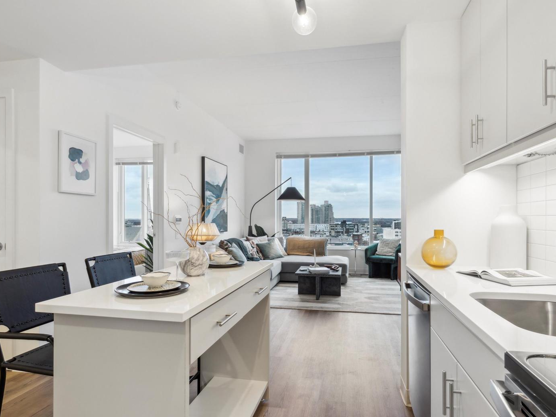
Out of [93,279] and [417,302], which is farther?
[93,279]

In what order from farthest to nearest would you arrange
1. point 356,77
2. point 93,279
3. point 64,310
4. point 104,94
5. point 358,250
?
point 358,250, point 356,77, point 104,94, point 93,279, point 64,310

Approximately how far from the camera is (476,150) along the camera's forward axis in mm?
1826

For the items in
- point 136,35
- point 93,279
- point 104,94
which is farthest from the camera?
point 104,94

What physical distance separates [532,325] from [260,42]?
2260mm

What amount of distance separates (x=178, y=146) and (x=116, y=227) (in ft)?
11.4

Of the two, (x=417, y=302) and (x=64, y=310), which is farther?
(x=417, y=302)

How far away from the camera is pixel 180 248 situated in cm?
448

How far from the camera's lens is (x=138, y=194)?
23.1 feet

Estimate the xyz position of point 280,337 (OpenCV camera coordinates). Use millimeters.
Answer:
(30, 1275, 3338)

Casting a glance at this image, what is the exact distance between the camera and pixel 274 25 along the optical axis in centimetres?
222

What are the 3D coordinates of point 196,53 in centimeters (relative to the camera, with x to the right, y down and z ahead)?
(-61, -115, 265)

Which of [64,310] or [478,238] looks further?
[478,238]

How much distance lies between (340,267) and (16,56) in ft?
14.1

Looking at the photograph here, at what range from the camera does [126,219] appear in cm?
706

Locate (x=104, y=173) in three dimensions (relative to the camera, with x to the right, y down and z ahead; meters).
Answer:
(-1.62, -0.32, 3.30)

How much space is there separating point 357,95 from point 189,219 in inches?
110

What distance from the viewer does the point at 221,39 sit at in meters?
2.42

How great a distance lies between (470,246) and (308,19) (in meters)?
1.59

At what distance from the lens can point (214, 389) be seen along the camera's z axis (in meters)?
2.13

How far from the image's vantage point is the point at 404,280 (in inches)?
86.1

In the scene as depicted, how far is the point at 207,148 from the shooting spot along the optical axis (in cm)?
535

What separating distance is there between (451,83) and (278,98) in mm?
2824
